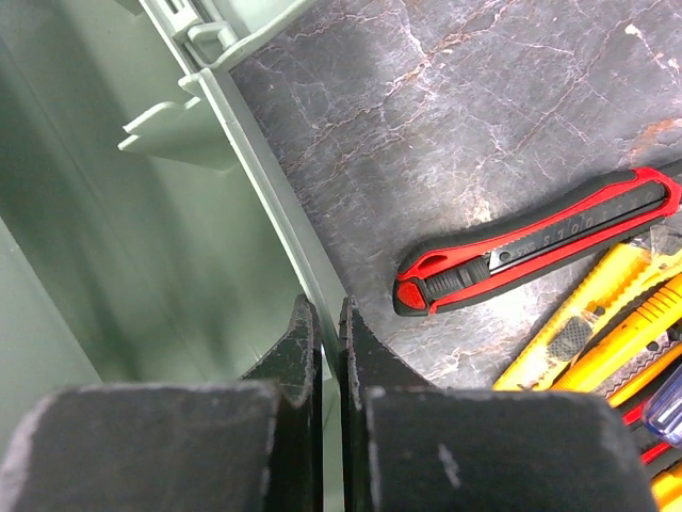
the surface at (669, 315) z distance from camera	0.20 meters
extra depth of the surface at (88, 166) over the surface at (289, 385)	0.18 meters
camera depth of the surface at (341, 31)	0.22 meters
